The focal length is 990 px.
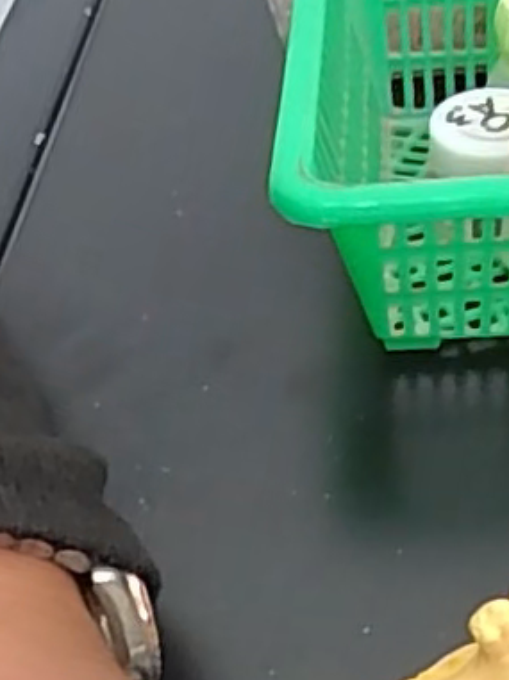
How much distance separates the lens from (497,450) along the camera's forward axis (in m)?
0.25

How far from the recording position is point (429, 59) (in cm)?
30.5

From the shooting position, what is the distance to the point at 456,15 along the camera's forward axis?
0.31m

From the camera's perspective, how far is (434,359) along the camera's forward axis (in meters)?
0.25

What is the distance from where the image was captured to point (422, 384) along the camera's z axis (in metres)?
0.25

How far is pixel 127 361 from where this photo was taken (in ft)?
0.86

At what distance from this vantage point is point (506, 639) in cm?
15.4

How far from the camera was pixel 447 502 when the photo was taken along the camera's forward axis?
260 mm

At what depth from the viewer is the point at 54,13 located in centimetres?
41.0

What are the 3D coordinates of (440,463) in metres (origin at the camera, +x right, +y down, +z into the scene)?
(0.049, 0.033, 0.259)
